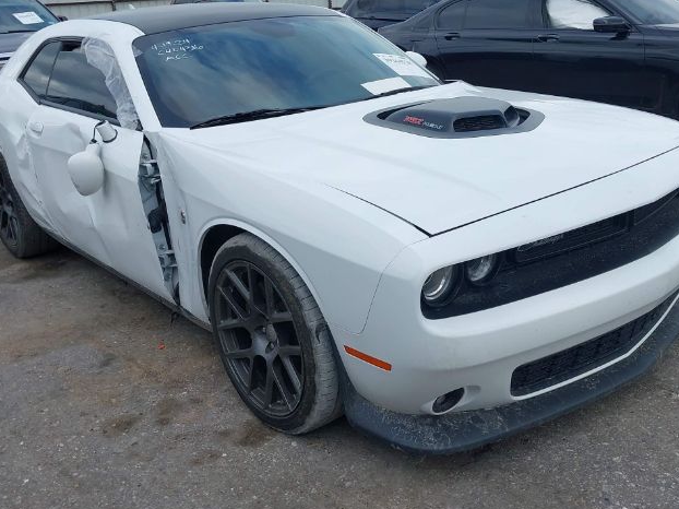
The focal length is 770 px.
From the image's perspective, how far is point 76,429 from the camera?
119 inches

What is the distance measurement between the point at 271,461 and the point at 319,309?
62 cm

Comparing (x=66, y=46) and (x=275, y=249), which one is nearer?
(x=275, y=249)

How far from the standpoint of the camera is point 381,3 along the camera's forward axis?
10.5 metres

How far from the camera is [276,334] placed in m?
2.71

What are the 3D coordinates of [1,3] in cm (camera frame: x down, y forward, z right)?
(-281, 873, -378)

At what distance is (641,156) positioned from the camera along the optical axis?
8.73 feet

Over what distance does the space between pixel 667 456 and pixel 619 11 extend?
484 cm

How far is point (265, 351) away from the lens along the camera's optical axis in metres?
2.81

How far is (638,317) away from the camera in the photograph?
255 cm

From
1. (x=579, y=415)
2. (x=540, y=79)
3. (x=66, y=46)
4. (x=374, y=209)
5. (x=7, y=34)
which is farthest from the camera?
(x=7, y=34)

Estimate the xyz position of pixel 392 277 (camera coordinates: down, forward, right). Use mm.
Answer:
(64, 2115, 146)

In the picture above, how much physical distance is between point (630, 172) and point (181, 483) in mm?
1838

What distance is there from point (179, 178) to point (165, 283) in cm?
54

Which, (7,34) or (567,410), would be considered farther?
(7,34)

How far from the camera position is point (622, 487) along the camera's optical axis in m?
2.41

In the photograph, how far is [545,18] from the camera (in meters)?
6.81

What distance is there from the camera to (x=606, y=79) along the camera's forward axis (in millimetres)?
6383

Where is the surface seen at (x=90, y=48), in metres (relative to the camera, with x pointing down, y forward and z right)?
(-0.99, 3.72, -1.19)

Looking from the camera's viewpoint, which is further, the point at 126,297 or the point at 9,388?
the point at 126,297

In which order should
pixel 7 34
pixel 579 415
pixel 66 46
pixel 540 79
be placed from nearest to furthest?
pixel 579 415, pixel 66 46, pixel 540 79, pixel 7 34

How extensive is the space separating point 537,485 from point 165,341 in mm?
1973

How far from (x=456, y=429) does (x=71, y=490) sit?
1321mm
